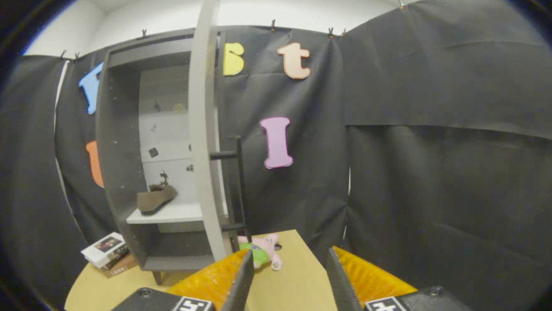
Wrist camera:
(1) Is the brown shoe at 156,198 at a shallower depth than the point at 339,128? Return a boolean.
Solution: true
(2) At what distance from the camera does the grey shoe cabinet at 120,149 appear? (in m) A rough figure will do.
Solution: Roughly 0.58 meters.
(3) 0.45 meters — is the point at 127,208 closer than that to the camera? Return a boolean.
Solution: false
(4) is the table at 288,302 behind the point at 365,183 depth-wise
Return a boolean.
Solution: false
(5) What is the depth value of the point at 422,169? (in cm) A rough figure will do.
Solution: Maybe 72 centimeters.
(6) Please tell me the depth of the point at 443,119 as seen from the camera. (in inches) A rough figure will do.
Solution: Estimated at 23 inches.
